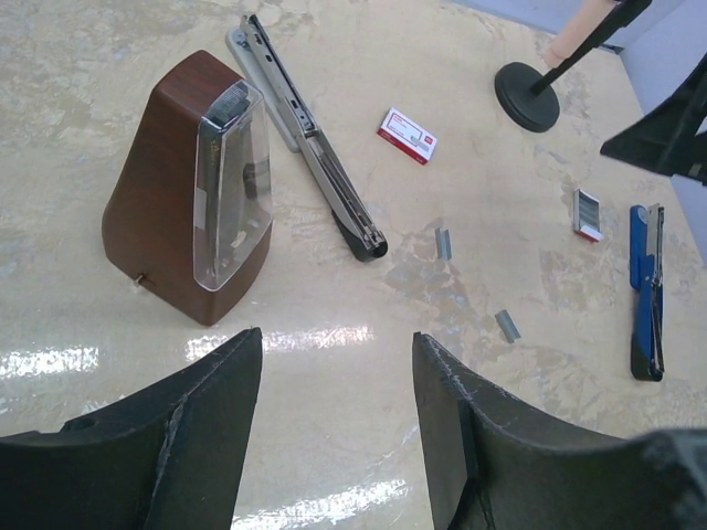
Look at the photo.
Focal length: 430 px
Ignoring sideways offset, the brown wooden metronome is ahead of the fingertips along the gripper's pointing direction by 0.098m.
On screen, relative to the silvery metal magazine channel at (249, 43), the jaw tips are lower.
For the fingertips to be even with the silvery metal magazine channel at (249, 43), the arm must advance 0.383m.
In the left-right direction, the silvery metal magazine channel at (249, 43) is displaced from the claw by 0.103m to the left.
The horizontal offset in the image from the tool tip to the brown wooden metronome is 0.086m to the left.
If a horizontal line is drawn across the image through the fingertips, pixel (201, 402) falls below it.
